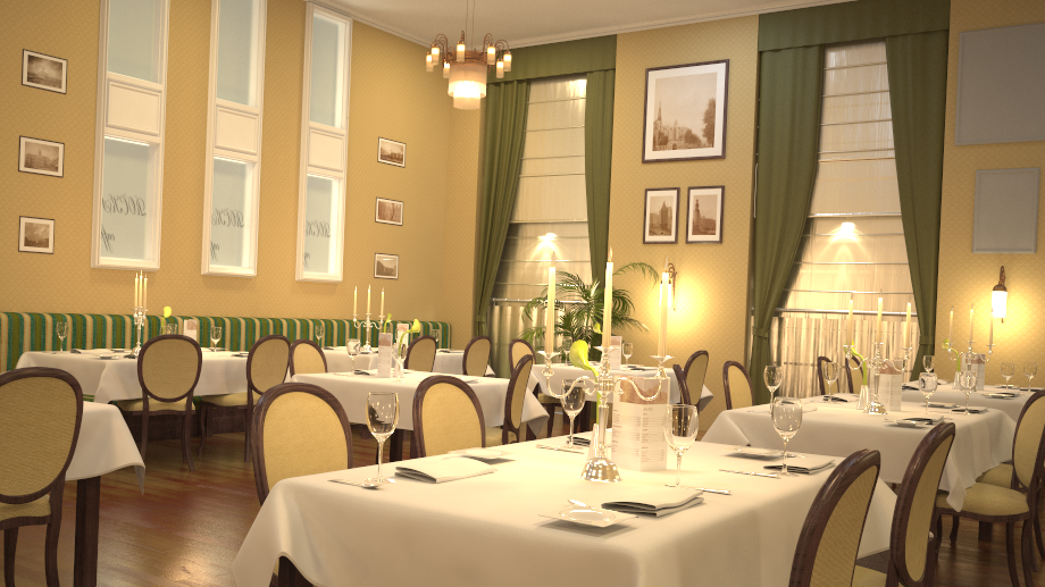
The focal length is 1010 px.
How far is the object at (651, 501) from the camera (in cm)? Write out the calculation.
Endpoints: (601, 506), (700, 497)
Real size ≈ 24.0 cm
Size in the image = √((700 - 601)² + (506 - 497)²) = 99 px
Depth = focal length × real size / size in the image = 1010 × 24.0 / 99 = 244.8 cm
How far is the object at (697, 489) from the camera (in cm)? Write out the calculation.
Endpoints: (665, 485), (731, 493)
Real size ≈ 17.5 cm
Size in the image = √((731 - 665)² + (493 - 485)²) = 66 px
Depth = focal length × real size / size in the image = 1010 × 17.5 / 66 = 267.8 cm
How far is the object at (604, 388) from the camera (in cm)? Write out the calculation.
Endpoints: (584, 342), (598, 479)
Real size ≈ 41.5 cm
Size in the image = √((598 - 584)² + (479 - 342)²) = 138 px
Depth = focal length × real size / size in the image = 1010 × 41.5 / 138 = 303.7 cm
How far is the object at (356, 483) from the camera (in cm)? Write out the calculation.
Endpoints: (329, 480), (390, 480)
Real size ≈ 15.5 cm
Size in the image = 390 - 329 = 61 px
Depth = focal length × real size / size in the image = 1010 × 15.5 / 61 = 256.6 cm
